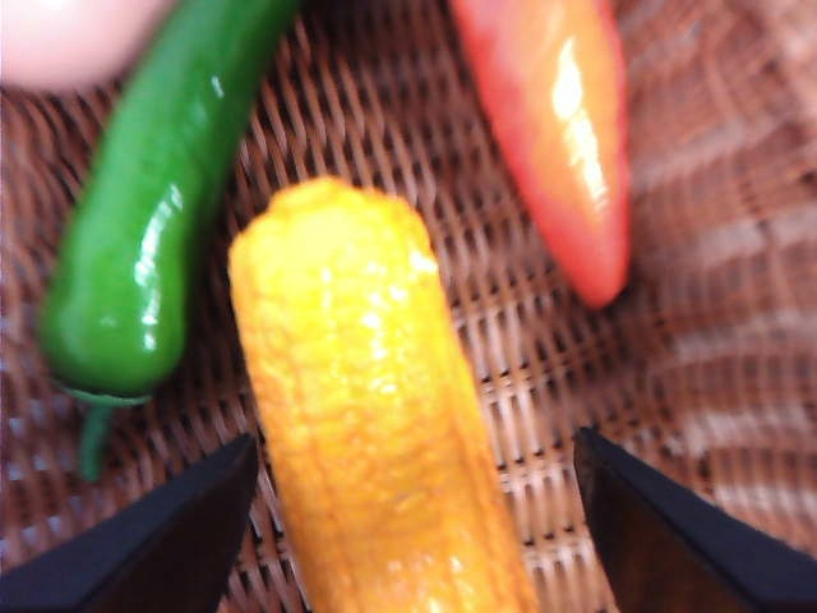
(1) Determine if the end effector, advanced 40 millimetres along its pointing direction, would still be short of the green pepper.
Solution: no
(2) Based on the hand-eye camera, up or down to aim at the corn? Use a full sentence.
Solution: To aim directly at the corn, the end effector must shift, in its own camera frame, up.
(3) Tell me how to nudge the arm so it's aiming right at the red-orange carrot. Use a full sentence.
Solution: Aligning the claw with the red-orange carrot in the gripper frame takes 31 millimetres right and 63 millimetres up.
